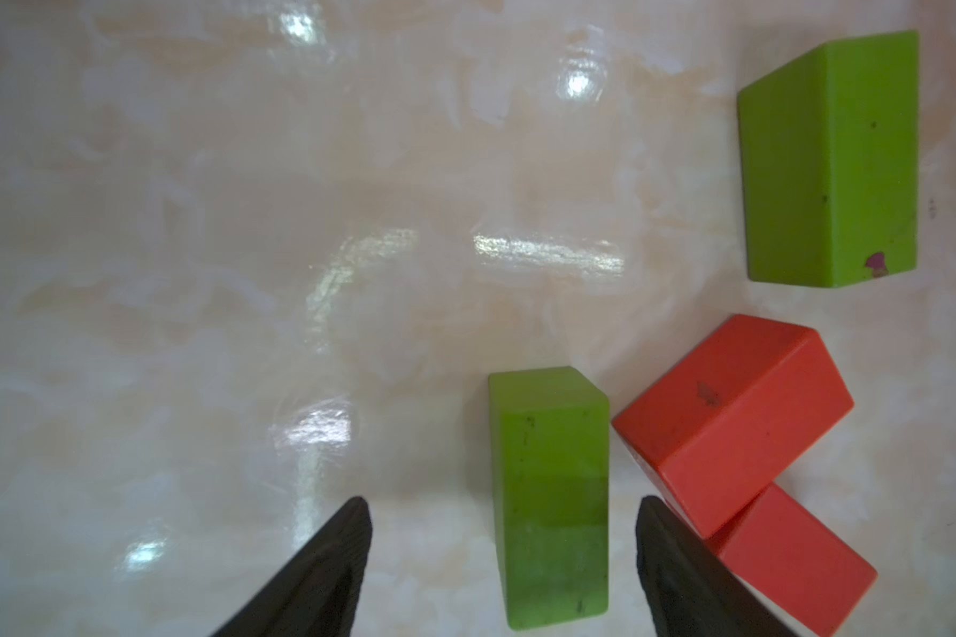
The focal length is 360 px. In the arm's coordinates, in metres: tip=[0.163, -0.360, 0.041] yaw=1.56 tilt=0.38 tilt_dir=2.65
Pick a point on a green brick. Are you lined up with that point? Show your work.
Green brick: at (549, 496)
Spot straight below the gripper: (507, 513)
Error right in the image ≈ 0.010 m
Error up in the image ≈ 0.007 m
Image right, in the arm's axes = (cos(yaw), sin(yaw)) = (cos(1.56), sin(1.56)) = (0.011, 1.000)
Image up, in the arm's axes = (-sin(yaw), cos(yaw)) = (-1.000, 0.011)
Move = error right * image right + error up * image up = 0.010 * (0.011, 1.000) + 0.007 * (-1.000, 0.011) = (-0.007, 0.010) m
New position = tip + move = (0.163, -0.360) + (-0.007, 0.010) = (0.156, -0.350) m
Length of the move = sqrt((-0.007)^2 + 0.010^2) = 0.012 m
Lined up (within 0.02 m)? 0.012 < 0.02, so yes
